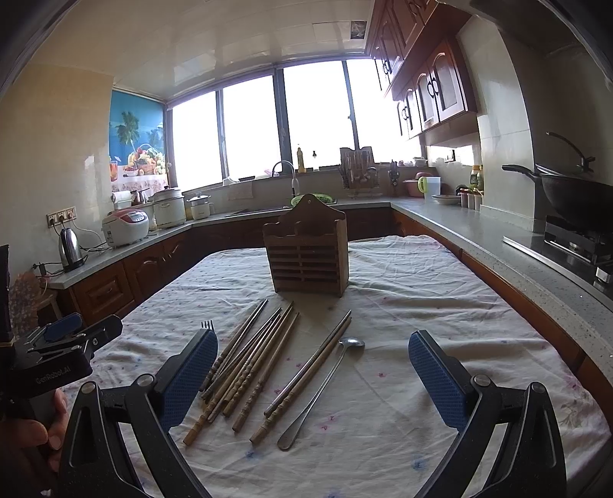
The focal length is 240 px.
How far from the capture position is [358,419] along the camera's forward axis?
18.1 cm

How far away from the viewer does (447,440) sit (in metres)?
0.133

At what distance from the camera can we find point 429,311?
0.332m

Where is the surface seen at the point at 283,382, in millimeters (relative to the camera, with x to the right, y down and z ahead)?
(-31, 134, 241)

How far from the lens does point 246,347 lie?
0.991 feet

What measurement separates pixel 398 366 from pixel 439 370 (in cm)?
18.9

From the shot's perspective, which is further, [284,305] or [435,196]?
[435,196]

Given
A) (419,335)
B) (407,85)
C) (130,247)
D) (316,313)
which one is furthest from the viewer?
(407,85)

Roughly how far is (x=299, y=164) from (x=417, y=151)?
1.087 meters

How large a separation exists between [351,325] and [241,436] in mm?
218

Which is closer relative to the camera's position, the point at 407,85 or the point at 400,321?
the point at 400,321

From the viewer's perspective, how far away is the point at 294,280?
0.450m

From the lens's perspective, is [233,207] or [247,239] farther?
[233,207]

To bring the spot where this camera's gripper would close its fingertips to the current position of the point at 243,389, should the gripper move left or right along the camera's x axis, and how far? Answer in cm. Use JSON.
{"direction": "left", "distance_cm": 7.6}

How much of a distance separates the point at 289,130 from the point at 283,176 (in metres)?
0.515

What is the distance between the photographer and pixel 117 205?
1329 millimetres

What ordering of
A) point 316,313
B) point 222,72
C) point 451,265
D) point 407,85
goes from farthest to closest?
1. point 222,72
2. point 407,85
3. point 451,265
4. point 316,313

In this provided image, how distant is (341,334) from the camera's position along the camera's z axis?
315 millimetres

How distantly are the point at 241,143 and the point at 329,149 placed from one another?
869 millimetres

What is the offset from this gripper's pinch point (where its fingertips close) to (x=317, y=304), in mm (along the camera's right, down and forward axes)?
(9, 36, 277)

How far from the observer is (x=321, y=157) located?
1993 mm

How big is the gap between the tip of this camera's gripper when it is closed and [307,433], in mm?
125

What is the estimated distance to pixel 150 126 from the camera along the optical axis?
170.8 cm

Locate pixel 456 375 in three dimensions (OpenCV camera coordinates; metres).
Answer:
(0.053, 0.041, 0.067)

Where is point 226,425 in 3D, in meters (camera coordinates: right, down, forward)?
(-0.083, 0.159, 0.181)

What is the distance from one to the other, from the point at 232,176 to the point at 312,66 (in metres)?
1.393

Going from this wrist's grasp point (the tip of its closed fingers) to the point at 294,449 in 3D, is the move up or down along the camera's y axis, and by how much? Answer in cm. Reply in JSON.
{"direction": "down", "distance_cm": 12.4}
